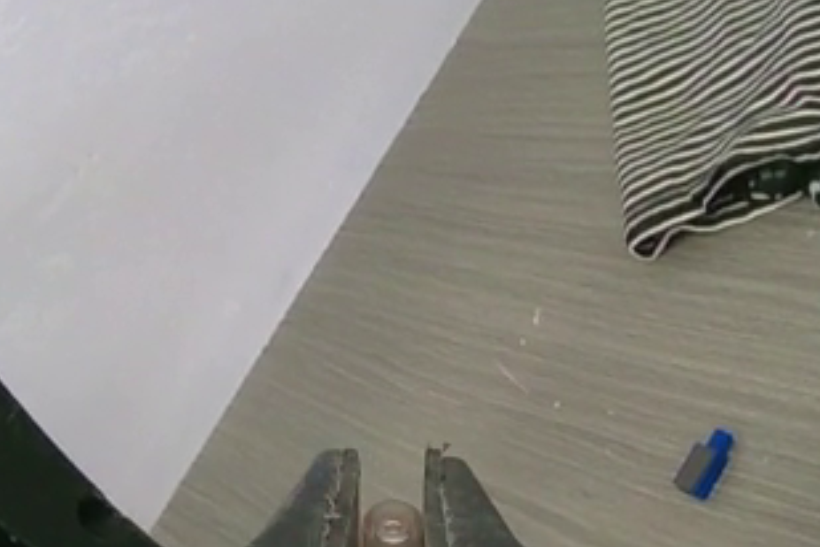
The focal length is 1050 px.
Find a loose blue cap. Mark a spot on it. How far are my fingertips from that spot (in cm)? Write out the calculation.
Where the fingertips would meet: pixel (384, 471), depth ≈ 14.9 cm
Loose blue cap: pixel (701, 466), depth ≈ 47.2 cm
Forward = object depth - fingertip depth = 47.2 - 14.9 = 32.3 cm
Right of the fingertips ≈ 13.9 cm
Down from the fingertips ≈ 3.6 cm
Distance = √(forward² + right² + down²) = √(32.3² + 13.9² + 3.6²) = 35.3 cm
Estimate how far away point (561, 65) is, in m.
0.725
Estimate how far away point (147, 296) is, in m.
0.782
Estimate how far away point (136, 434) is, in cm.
80.0
